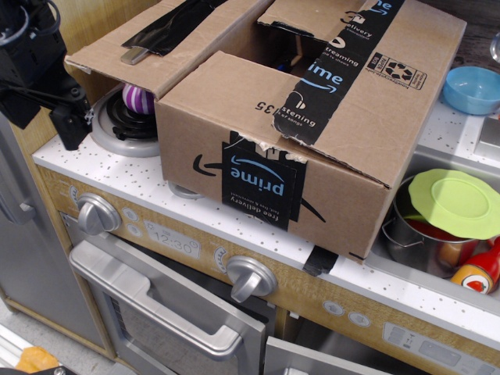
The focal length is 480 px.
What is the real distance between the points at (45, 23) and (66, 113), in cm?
6.3
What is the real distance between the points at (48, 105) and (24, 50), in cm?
4.9
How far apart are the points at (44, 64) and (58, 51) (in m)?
0.02
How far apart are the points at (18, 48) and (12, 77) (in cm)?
2.8
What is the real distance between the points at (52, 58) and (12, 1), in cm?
5.6
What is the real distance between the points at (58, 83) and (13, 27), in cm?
4.9
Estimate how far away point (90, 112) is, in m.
0.35
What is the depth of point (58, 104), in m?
0.35
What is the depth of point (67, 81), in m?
0.34
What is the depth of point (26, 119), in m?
0.40
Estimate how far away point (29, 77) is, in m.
0.33
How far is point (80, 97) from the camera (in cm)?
33.2
